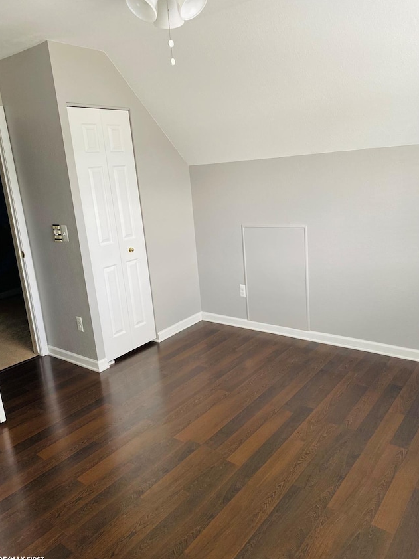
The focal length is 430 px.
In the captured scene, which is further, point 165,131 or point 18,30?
point 165,131

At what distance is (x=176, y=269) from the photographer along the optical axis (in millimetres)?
4000

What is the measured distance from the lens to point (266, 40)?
2.54 m

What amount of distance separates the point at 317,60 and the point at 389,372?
2060 mm

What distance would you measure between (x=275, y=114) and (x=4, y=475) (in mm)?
2796

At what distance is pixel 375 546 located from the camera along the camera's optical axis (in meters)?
1.67

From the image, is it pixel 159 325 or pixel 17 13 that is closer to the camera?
pixel 17 13

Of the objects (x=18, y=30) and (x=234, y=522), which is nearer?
(x=234, y=522)

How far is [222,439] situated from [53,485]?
89cm

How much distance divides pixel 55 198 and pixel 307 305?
7.03 ft

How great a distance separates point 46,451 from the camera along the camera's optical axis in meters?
2.42

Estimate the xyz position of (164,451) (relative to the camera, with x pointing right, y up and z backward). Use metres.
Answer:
(-0.24, -0.93, -2.34)

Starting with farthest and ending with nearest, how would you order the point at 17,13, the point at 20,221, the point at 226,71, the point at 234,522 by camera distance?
the point at 20,221, the point at 226,71, the point at 17,13, the point at 234,522

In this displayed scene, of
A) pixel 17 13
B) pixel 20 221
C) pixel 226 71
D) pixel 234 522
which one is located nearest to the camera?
pixel 234 522

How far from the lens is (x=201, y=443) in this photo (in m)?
2.38

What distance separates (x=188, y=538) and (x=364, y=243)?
7.45ft

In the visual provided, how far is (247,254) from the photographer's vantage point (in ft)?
12.6

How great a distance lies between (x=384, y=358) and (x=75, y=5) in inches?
117

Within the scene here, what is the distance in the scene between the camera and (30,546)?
1802 mm

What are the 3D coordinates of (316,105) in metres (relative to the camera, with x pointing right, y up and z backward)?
(0.71, 1.15, -2.85)

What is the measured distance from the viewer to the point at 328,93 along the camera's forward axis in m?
2.72

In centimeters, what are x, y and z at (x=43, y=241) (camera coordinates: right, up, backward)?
(-132, 30, -343)

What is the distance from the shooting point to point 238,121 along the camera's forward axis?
129 inches
